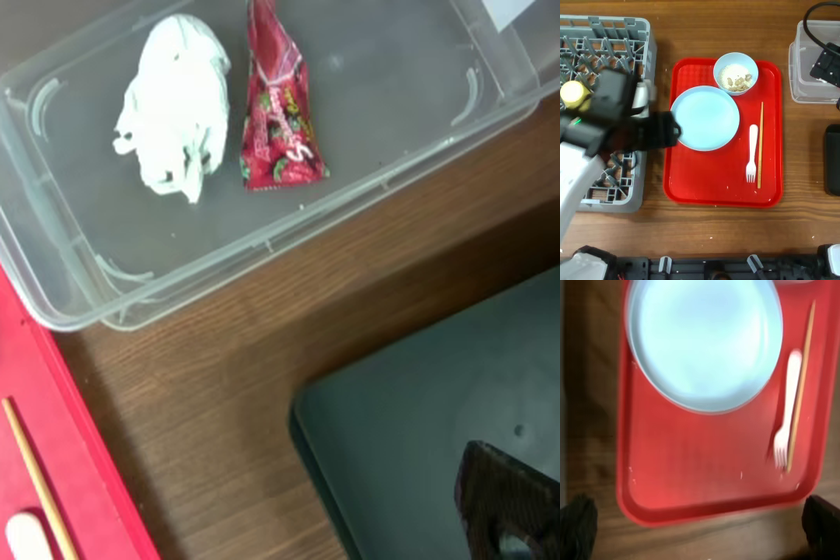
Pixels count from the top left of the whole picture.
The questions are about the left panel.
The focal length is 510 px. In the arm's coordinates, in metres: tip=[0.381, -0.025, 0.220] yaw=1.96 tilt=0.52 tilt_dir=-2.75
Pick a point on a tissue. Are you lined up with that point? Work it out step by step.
Tissue: at (175, 106)
Where the gripper would land: (215, 364)
Gap right in the image ≈ -0.026 m
Gap up in the image ≈ 0.155 m
Image right, in the arm's axes = (cos(yaw), sin(yaw)) = (cos(1.96), sin(1.96)) = (-0.379, 0.925)
Image up, in the arm's axes = (-sin(yaw), cos(yaw)) = (-0.925, -0.379)
Move = gap right × image right + gap up × image up = -0.026 × (-0.379, 0.925) + 0.155 × (-0.925, -0.379) = (-0.134, -0.083) m
Goal = tip + move = (0.381, -0.025) + (-0.134, -0.083) = (0.247, -0.108) m
Length of the move = √((-0.134)² + (-0.083)²) = 0.158 m
Lined up (within 0.02 m)? 0.158 ≥ 0.02, so no
